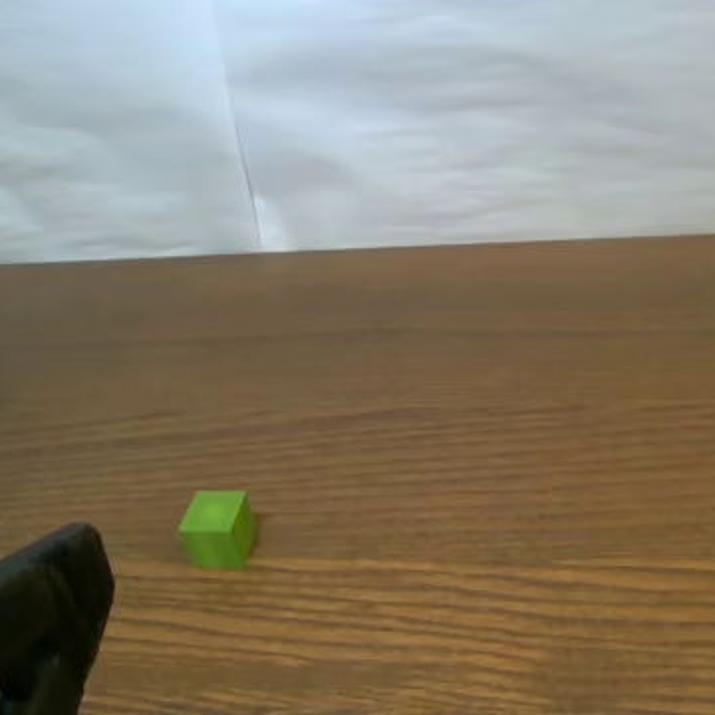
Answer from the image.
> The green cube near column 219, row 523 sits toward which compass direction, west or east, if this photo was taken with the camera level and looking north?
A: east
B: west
B
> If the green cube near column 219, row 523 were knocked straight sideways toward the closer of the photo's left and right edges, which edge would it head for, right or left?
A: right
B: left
B
